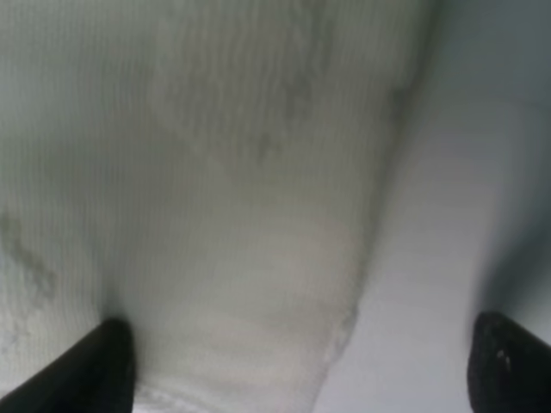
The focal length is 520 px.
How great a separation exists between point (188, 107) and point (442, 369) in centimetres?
7.9

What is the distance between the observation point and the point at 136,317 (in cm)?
11.1

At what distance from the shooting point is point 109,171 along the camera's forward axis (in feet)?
0.323

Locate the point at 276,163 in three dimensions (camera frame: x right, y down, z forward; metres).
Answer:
(0.001, -0.008, 0.098)

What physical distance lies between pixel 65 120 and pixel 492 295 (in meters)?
0.091

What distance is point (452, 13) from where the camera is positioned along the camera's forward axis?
8.8 cm

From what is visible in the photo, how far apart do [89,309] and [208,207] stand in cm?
3.5

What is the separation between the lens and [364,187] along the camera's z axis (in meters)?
0.100

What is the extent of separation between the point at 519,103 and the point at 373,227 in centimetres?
3.4

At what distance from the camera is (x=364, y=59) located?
3.57 inches

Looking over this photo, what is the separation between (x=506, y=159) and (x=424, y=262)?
0.083ft

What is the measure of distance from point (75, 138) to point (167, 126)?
0.017 m

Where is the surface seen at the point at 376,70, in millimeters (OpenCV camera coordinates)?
(18, -23, 91)

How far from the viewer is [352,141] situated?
0.316 ft

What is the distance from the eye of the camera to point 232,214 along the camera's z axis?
102 mm

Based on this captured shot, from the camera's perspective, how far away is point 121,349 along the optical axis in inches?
4.16

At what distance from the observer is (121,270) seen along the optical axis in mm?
107

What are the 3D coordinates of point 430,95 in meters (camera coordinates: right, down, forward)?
(0.028, -0.019, 0.093)
